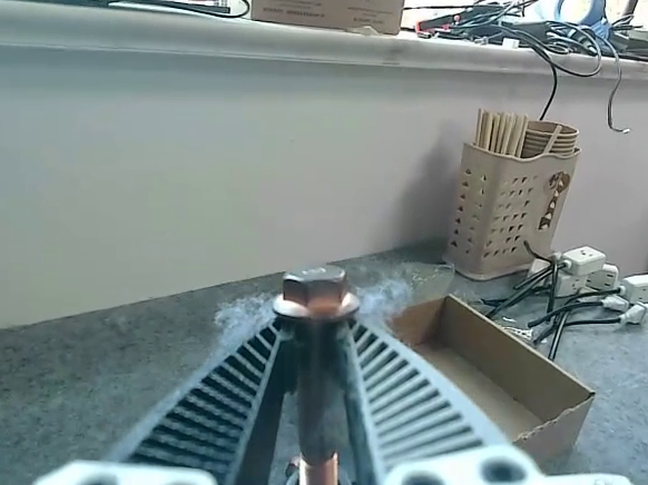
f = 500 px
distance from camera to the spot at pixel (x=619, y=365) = 0.483 m.
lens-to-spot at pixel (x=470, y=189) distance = 0.603 m.
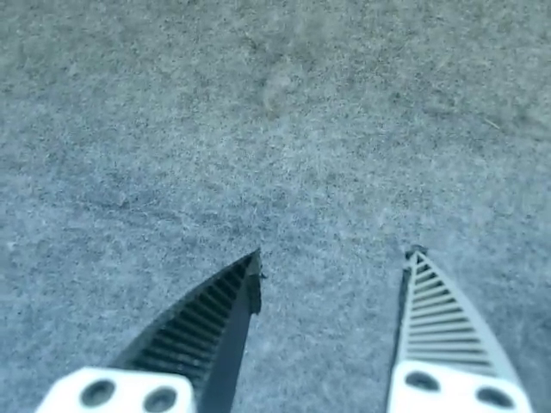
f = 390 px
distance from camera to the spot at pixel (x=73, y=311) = 0.184 m.
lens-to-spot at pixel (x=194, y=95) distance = 0.221 m.
